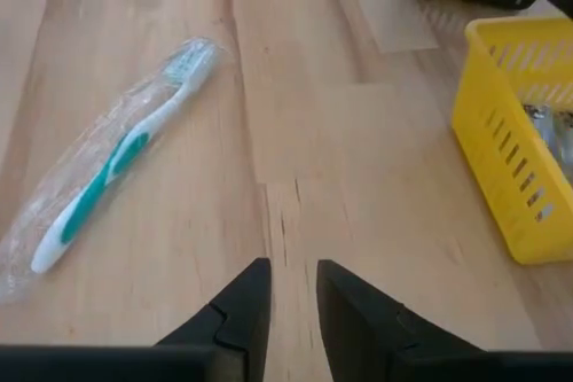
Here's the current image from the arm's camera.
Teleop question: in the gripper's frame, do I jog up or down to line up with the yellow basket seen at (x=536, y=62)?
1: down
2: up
2: up
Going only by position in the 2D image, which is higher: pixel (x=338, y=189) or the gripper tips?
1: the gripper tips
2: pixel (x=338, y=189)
2: pixel (x=338, y=189)
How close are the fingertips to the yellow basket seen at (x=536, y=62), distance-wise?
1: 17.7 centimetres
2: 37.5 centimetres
1: 17.7 centimetres
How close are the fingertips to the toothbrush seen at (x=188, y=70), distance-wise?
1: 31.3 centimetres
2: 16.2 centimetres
2: 16.2 centimetres
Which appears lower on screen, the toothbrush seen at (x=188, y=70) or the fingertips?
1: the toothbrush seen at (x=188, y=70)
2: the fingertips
2: the fingertips
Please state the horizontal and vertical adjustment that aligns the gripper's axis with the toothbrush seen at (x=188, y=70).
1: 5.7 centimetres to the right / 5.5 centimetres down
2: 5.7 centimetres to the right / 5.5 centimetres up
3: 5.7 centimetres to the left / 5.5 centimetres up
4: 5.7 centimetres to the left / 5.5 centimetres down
3: 5.7 centimetres to the left / 5.5 centimetres up
